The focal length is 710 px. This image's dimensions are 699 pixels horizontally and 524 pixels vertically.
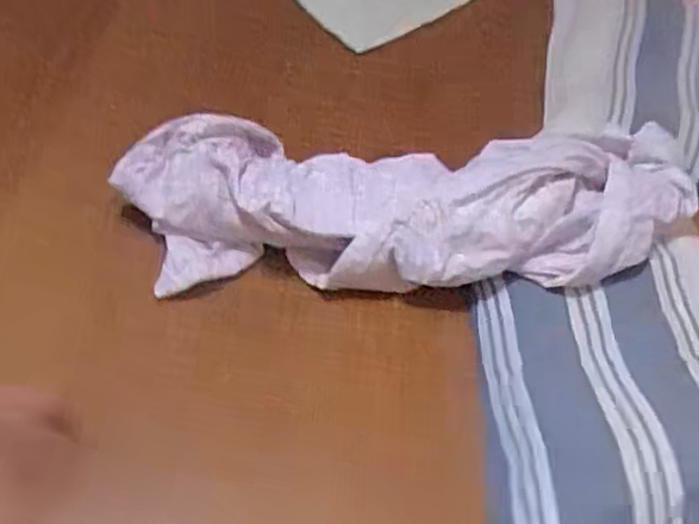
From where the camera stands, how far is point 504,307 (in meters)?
1.099

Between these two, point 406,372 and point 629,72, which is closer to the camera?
point 406,372

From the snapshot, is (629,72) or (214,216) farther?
(629,72)

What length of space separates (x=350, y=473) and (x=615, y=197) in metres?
0.610

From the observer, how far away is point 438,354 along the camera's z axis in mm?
1111

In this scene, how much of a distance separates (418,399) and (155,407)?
39.6 cm

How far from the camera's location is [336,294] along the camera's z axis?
3.722 feet

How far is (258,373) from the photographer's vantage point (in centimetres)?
109.3

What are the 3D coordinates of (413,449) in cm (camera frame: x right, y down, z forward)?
(9.5, 27.8, 104.9)

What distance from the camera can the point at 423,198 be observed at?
1105 millimetres

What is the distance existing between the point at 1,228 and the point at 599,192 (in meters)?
1.017

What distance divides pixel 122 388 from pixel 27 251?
0.967ft

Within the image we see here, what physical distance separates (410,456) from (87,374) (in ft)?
1.681

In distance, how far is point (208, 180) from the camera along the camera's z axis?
1.130 meters

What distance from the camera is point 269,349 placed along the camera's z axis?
3.618ft

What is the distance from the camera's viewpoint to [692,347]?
3.400 feet

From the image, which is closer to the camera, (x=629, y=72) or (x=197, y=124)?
(x=197, y=124)

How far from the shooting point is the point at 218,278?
1.129 metres

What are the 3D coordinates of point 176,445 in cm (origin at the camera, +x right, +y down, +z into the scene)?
(-24.7, 26.3, 101.4)

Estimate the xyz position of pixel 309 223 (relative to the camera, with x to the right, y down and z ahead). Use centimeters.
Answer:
(-6.3, -6.0, 110.3)

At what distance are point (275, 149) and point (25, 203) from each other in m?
0.435
